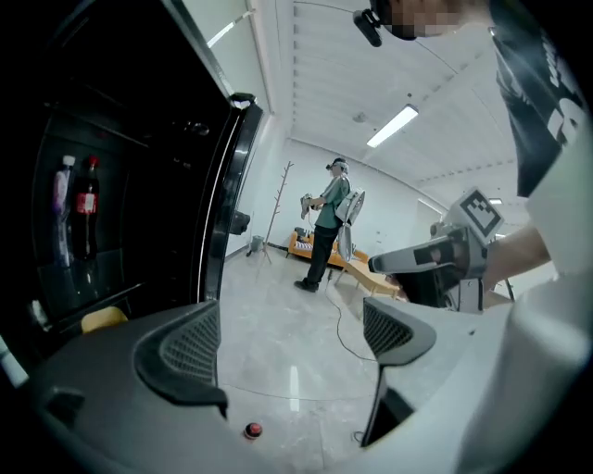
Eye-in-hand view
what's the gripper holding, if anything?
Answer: nothing
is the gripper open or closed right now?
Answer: it's open
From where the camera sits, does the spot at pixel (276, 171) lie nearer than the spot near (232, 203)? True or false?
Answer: False
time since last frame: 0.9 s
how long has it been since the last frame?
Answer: 0.9 s
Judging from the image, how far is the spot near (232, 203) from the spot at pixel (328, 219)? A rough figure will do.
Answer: 5 feet
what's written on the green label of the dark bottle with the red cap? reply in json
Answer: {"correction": "the label on the dark bottle is red, not green"}
